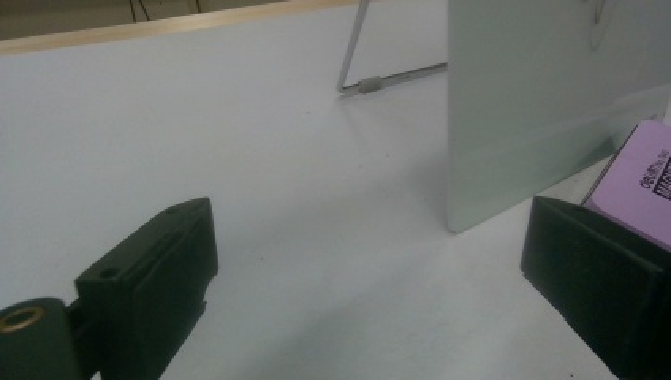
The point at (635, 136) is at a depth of 20.3 cm.
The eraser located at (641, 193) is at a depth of 17.0 cm.
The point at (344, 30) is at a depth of 35.2 cm.
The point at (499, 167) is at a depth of 17.9 cm.
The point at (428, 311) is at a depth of 15.3 cm.
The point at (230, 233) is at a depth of 17.8 cm.
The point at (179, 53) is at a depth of 30.5 cm.
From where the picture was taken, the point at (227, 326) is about 14.5 cm away.
